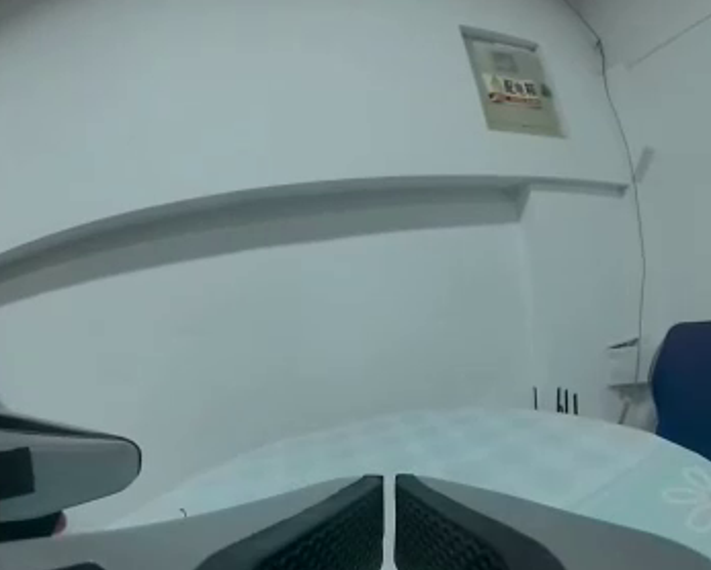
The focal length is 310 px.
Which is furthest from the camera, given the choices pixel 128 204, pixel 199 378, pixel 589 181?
pixel 589 181

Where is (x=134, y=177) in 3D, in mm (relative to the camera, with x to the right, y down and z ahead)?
(-696, -346, 875)

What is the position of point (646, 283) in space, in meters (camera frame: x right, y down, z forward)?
(1.352, -0.042, 1.088)

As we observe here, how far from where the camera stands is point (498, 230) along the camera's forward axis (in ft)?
3.917

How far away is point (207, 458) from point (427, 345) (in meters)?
0.901

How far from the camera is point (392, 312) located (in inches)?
43.47

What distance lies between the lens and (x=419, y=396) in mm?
1084

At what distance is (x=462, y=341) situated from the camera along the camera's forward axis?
1128mm

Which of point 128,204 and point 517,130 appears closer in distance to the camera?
point 128,204

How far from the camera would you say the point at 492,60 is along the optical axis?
113.5cm

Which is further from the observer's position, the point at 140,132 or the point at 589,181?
the point at 589,181

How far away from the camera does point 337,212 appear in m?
1.116

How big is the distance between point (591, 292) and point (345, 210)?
43.24 inches

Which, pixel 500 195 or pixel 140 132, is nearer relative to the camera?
pixel 140 132

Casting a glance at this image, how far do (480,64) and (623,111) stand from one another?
80.0 cm

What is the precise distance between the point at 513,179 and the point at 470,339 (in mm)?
650

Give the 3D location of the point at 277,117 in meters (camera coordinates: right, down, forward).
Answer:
(-0.256, -0.536, 0.949)

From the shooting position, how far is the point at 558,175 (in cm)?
108.6

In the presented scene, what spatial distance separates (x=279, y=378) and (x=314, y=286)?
340 mm

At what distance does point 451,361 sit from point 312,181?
0.806m

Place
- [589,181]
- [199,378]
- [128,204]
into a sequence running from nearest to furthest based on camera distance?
[128,204]
[199,378]
[589,181]

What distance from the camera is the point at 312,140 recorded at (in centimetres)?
95.8

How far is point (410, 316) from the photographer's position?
1.112m
